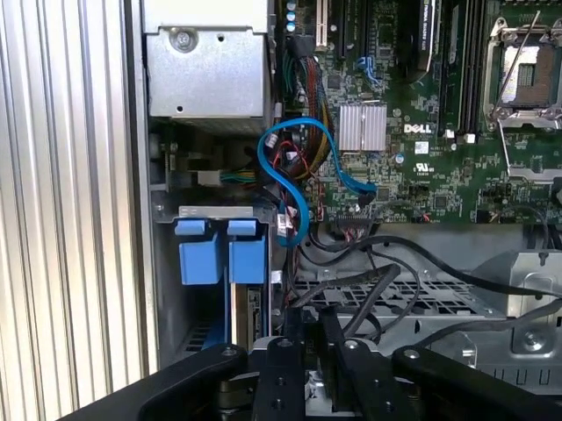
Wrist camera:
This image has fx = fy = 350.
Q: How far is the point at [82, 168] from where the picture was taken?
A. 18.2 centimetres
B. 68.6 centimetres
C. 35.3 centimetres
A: C. 35.3 centimetres
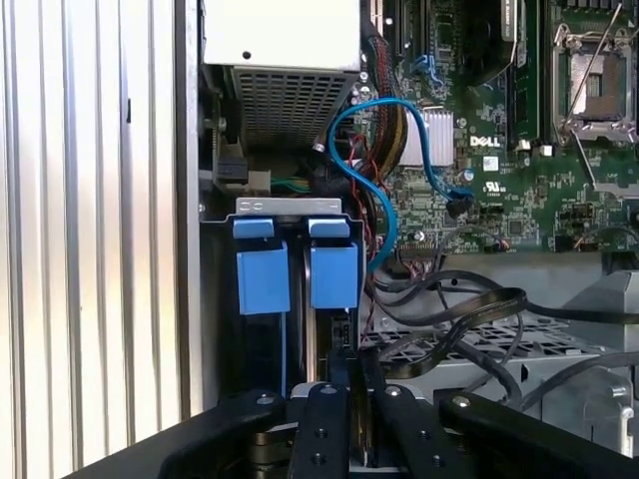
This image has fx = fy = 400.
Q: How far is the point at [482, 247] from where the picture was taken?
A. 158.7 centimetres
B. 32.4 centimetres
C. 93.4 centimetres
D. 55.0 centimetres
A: B. 32.4 centimetres
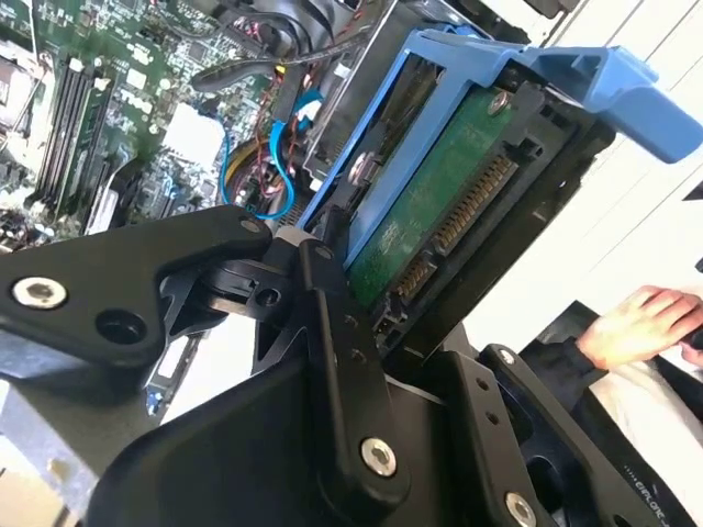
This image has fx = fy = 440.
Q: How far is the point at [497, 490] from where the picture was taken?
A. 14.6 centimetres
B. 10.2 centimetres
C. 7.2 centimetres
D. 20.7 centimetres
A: C. 7.2 centimetres
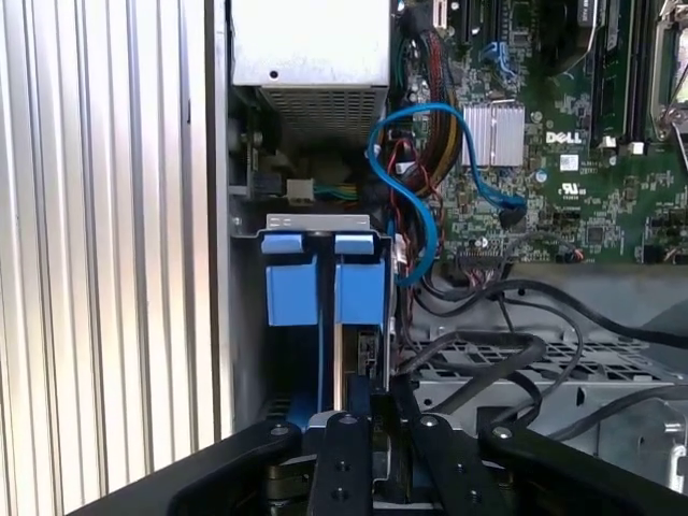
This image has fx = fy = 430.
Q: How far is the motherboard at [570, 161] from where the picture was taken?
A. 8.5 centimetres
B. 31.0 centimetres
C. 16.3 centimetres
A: B. 31.0 centimetres
